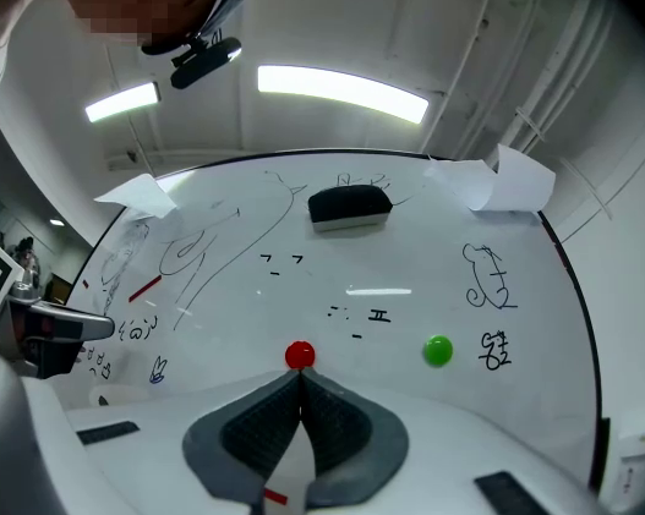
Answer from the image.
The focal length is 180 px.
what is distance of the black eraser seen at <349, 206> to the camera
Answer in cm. 25.3
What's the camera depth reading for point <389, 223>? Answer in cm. 27.1
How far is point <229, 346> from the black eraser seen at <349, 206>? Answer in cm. 23.4
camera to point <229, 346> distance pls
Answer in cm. 17.6
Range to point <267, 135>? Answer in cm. 198.7
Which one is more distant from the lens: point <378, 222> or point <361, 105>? point <361, 105>
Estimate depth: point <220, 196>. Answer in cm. 35.5
